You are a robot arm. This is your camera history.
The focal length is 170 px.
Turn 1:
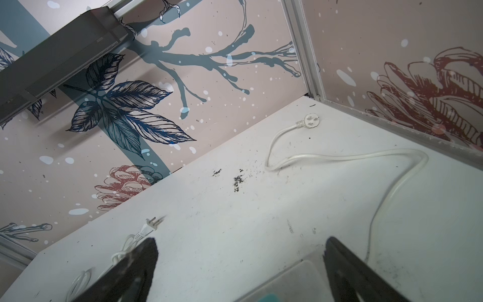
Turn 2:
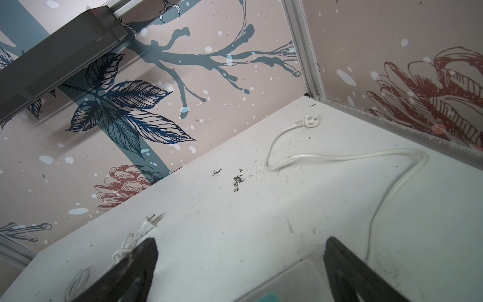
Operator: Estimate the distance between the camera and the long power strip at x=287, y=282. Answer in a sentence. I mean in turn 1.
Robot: I'd estimate 19.8 centimetres.
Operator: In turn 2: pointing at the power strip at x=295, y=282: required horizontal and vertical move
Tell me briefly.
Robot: 6.4 centimetres right and 13.0 centimetres down, roughly.
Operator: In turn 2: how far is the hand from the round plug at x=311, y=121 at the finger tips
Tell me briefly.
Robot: Estimated at 35.7 centimetres.
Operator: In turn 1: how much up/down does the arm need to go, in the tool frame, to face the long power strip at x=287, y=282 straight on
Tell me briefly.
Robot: About 13.3 centimetres down.
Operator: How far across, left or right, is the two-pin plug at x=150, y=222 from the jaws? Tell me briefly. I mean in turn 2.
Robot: Roughly 20.9 centimetres left for the two-pin plug at x=150, y=222.
